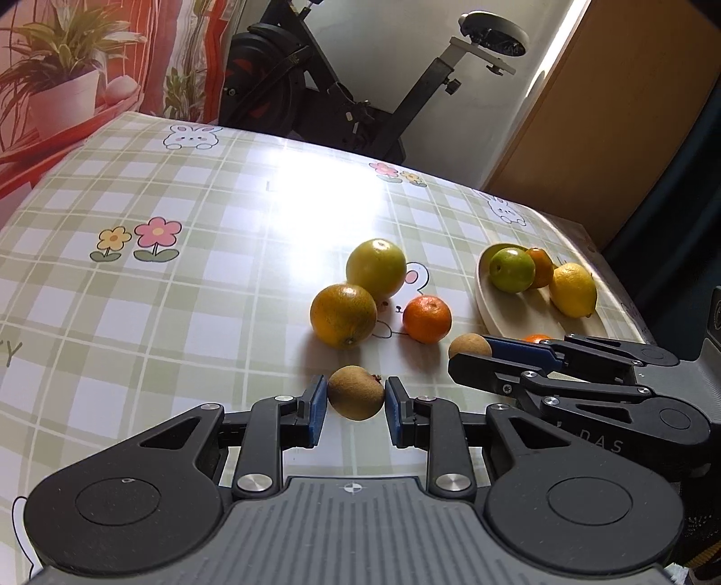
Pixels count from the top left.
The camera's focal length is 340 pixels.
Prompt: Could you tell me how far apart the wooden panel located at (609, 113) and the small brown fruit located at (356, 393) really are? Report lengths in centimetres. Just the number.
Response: 68.7

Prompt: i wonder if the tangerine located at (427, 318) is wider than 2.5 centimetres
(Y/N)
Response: Y.

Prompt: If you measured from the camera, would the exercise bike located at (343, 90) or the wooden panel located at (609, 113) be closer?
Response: wooden panel

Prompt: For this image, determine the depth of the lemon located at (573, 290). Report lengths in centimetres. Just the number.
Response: 30.1

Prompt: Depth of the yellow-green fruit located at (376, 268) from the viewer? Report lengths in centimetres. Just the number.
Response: 23.4

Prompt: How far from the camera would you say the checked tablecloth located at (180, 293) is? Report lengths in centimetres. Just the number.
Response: 21.0

